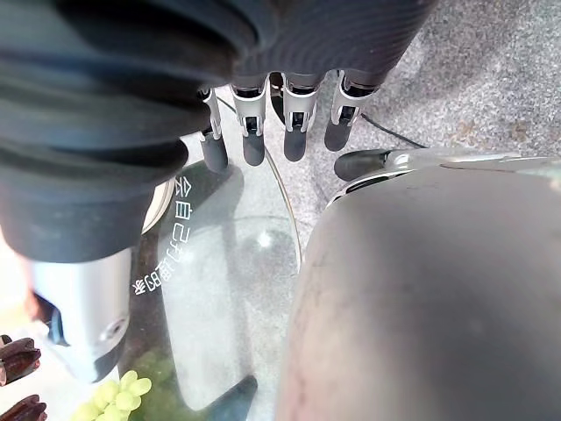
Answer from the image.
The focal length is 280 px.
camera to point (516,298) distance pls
81 millimetres
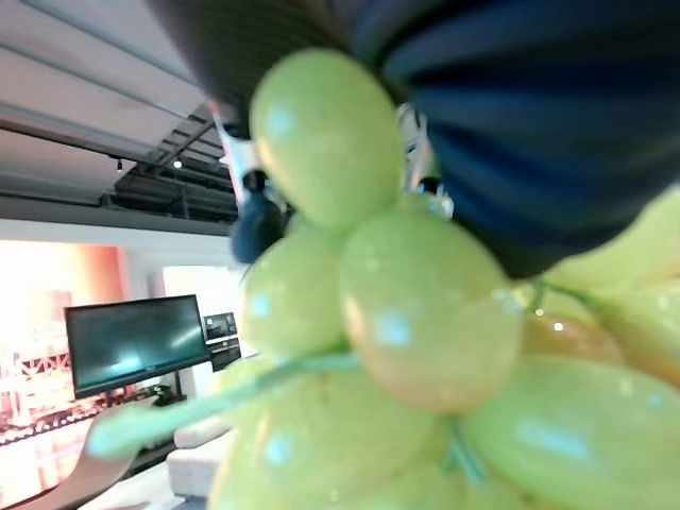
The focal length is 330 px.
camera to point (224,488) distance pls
78 millimetres
